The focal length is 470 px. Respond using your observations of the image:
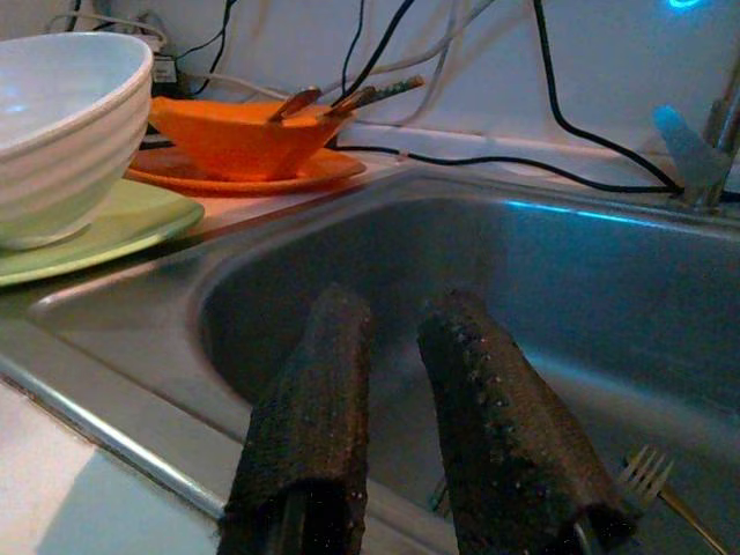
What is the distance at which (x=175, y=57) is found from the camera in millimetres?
664

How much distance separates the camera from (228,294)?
242 millimetres

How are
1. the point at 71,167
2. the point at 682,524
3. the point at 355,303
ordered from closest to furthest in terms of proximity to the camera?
1. the point at 355,303
2. the point at 71,167
3. the point at 682,524

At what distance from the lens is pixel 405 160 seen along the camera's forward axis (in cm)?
53.5

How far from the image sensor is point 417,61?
50.9cm

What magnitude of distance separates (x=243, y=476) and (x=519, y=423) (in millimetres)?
38

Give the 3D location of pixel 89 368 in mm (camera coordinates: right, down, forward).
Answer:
(-97, 33, 159)

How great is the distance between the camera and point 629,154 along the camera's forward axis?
1.362 feet

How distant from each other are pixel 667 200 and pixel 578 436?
0.426 m

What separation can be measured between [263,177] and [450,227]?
0.172 m

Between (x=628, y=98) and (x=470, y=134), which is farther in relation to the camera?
(x=470, y=134)

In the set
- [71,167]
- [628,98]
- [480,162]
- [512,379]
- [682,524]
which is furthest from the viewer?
[480,162]

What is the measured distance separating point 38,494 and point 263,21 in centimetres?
61.3

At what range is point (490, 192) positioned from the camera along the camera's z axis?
0.427 meters

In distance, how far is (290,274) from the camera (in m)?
0.298

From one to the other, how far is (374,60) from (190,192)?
0.239 meters

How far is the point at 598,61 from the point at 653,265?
0.198 metres

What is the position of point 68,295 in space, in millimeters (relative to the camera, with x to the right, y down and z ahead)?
(-131, 10, 200)

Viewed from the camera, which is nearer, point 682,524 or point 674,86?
point 682,524

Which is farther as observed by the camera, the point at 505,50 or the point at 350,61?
the point at 350,61

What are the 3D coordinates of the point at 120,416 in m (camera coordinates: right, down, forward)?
(-0.076, 0.044, 0.140)

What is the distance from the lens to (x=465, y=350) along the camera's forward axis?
0.076m

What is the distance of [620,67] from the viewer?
0.421 m
